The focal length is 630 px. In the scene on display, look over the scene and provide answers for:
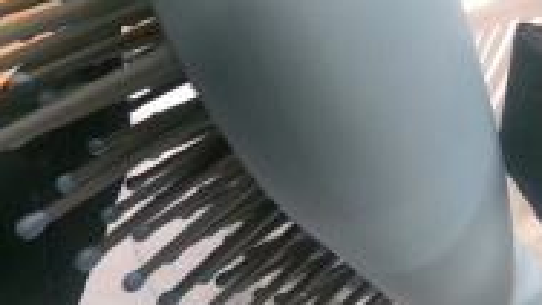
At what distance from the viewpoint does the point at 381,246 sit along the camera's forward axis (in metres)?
0.090

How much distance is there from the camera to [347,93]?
7.5cm

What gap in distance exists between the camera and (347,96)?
0.076m

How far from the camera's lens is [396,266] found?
9.4cm

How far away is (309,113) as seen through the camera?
77 millimetres

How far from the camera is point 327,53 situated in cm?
6.7

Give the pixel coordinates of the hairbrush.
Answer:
(309, 24)

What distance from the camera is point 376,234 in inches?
3.49

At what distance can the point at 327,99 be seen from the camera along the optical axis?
7.6 centimetres
